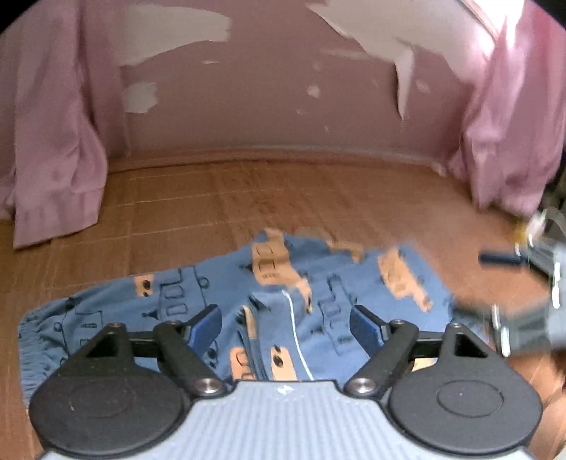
the pants @ column 226, row 301 depth value ... 21 centimetres
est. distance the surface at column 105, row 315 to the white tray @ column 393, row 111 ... not found
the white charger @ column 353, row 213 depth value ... not in this picture
the surface at column 451, row 357 depth value ... 6 centimetres
